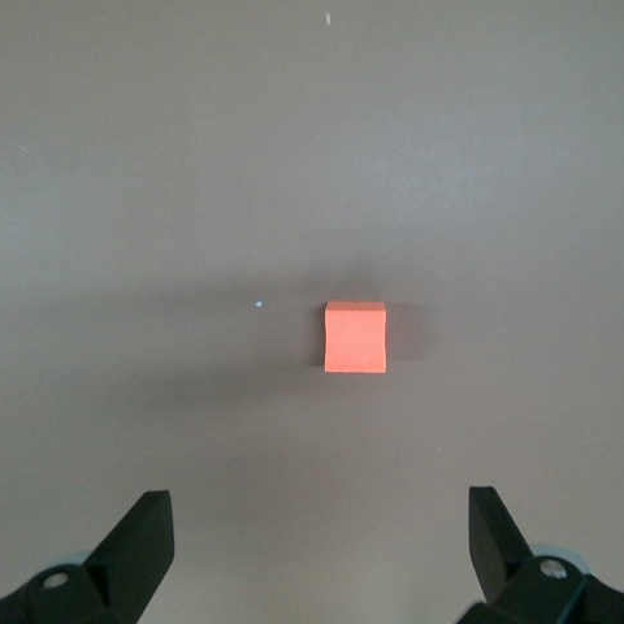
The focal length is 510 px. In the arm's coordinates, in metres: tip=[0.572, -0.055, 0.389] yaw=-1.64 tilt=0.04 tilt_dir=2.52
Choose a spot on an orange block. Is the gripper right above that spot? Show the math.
Orange block: at (355, 324)
Going straight down, the gripper lands at: (347, 323)
Error right in the picture ≈ 0.008 m
Error up in the picture ≈ 0.000 m
Picture right, in the arm's axes = (cos(yaw), sin(yaw)) = (cos(-1.64), sin(-1.64)) = (-0.069, -0.998)
Picture up, in the arm's axes = (-sin(yaw), cos(yaw)) = (0.998, -0.069)
Move = error right × picture right + error up × picture up = 0.008 × (-0.069, -0.998) + 0.000 × (0.998, -0.069) = (-0.001, -0.008) m
Target = tip + move = (0.572, -0.055) + (-0.001, -0.008) = (0.571, -0.063) m
Length of the move = √((-0.001)² + (-0.008)²) = 0.008 m
Lined up (within 0.02 m)? 0.008 < 0.02, so yes
